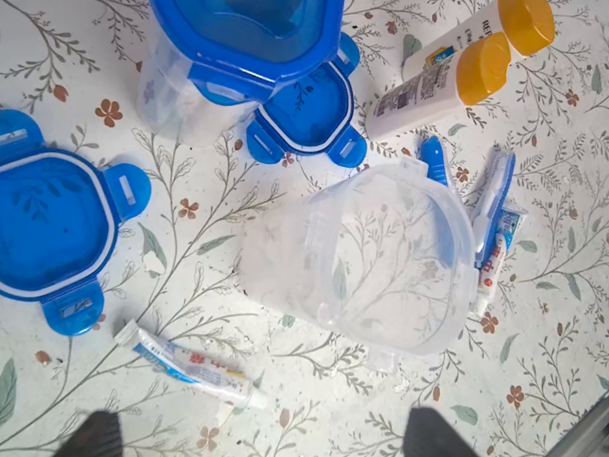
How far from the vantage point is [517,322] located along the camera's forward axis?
0.405 meters

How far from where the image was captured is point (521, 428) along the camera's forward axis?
1.302 feet

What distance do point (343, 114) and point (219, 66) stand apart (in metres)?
0.189

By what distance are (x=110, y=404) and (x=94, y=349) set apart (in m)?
0.032

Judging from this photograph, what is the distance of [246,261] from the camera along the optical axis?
298 mm

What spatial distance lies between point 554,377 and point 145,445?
35.3cm

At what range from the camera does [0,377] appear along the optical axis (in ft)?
0.787

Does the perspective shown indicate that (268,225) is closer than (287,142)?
Yes

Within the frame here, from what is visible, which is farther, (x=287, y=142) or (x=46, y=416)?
(x=287, y=142)

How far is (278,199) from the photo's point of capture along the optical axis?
314 millimetres

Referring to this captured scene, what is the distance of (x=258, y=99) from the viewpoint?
175mm

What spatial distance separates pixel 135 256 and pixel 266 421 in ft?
0.446

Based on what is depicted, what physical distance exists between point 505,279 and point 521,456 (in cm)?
13.5

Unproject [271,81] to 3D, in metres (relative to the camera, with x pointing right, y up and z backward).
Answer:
(-0.014, 0.055, -0.167)

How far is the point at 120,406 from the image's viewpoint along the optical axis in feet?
0.871

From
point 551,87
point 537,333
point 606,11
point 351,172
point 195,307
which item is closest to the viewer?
point 195,307

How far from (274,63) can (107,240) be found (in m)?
0.158

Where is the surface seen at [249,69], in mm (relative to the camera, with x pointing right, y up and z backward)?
(-22, 58, -162)

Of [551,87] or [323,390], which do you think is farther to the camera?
[551,87]

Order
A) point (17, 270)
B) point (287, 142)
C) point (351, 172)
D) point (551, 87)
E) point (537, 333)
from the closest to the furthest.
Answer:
point (17, 270), point (287, 142), point (351, 172), point (537, 333), point (551, 87)

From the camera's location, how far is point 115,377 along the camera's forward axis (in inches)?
10.44

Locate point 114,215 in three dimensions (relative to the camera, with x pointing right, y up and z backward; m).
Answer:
(-0.119, 0.008, -0.262)

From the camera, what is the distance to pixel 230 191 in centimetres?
30.0
